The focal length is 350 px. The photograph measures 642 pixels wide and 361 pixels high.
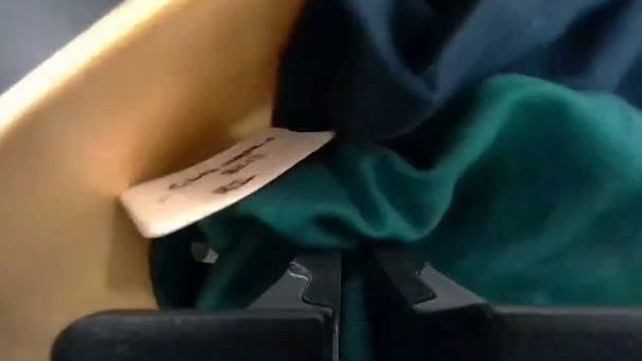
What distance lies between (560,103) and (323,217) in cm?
6.8

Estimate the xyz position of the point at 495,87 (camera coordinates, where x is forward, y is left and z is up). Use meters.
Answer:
(0.091, -0.046, 0.025)

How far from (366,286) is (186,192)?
0.161 feet

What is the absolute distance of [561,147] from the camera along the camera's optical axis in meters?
0.094

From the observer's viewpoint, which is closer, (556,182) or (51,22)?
(556,182)

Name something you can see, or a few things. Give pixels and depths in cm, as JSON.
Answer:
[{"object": "navy towel", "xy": [450, 44], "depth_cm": 8.4}, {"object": "white tag", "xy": [221, 182], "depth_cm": 8.6}, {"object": "dark teal towel", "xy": [492, 192], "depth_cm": 10.0}]

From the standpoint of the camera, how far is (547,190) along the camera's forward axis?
98 mm

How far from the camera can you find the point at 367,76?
0.084 metres

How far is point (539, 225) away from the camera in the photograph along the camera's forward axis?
100 mm

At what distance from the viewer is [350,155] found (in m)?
0.093

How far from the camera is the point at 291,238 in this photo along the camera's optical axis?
87 mm

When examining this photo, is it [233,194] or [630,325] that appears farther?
[233,194]

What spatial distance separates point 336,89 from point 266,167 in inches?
1.09

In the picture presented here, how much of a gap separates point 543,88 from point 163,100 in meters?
0.095

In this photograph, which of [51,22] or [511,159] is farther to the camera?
[51,22]

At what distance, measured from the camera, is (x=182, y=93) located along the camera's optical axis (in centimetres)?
8.1

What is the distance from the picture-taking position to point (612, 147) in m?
0.090

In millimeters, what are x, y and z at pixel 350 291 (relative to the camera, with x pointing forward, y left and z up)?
(86, -7, -28)
